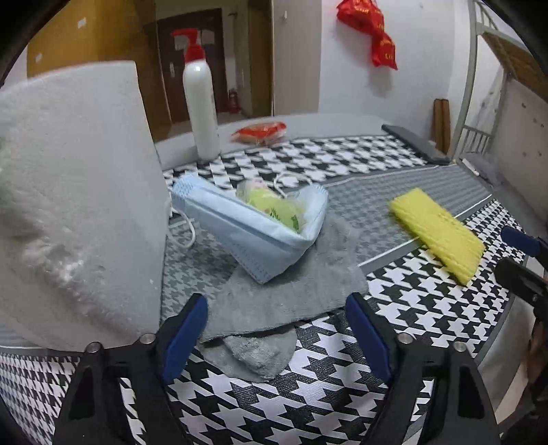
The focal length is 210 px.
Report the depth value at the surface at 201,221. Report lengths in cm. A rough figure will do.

About 12 cm from the camera.

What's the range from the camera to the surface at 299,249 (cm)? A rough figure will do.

Approximately 12 cm.

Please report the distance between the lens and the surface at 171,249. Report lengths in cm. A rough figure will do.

Roughly 17 cm from the viewpoint.

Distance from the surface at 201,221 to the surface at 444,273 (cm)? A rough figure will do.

It comes to 20 cm.

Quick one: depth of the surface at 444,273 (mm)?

I'd estimate 145 mm.

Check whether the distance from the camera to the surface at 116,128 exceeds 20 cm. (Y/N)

N.

